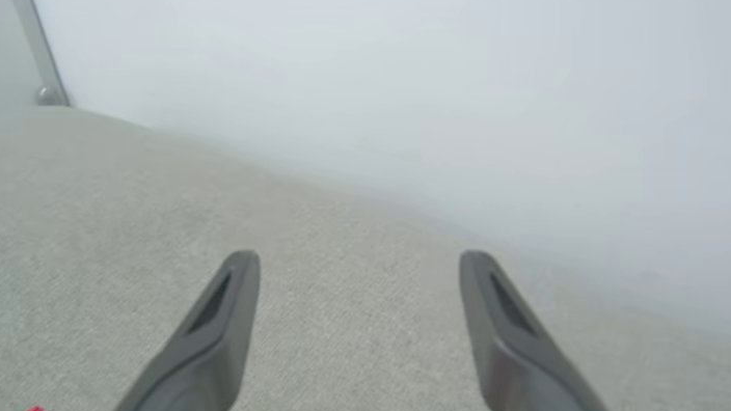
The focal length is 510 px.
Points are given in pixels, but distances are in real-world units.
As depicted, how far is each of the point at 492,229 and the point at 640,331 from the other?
275 millimetres

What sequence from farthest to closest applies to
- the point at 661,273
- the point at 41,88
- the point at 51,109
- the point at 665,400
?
1. the point at 41,88
2. the point at 51,109
3. the point at 661,273
4. the point at 665,400

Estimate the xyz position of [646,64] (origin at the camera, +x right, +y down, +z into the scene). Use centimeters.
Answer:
(25.0, -12.6, 46.6)

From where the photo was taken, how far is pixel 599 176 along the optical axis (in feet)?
1.747

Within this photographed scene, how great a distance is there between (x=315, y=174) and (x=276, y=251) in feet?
1.147

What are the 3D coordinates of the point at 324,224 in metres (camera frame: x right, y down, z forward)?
(-0.037, 0.016, 0.446)

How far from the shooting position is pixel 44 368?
293mm

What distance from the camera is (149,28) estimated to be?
2.621 ft

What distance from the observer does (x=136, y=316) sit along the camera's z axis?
332mm

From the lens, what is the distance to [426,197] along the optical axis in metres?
0.658

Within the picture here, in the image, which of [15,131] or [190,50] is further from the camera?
[190,50]

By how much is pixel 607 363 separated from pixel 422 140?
35.5 cm

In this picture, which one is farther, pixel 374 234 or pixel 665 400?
pixel 374 234

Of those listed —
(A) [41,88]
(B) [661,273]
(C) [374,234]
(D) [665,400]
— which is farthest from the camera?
(A) [41,88]

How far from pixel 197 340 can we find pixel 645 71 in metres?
0.498

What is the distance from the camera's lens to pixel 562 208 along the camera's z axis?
0.570m

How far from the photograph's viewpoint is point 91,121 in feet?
2.032

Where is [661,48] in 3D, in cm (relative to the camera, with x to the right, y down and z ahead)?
(25.7, -13.7, 45.3)

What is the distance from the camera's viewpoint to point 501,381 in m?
0.082

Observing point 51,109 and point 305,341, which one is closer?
point 305,341

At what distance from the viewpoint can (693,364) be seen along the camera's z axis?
337 millimetres

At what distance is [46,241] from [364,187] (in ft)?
1.317

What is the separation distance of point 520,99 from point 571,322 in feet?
0.855
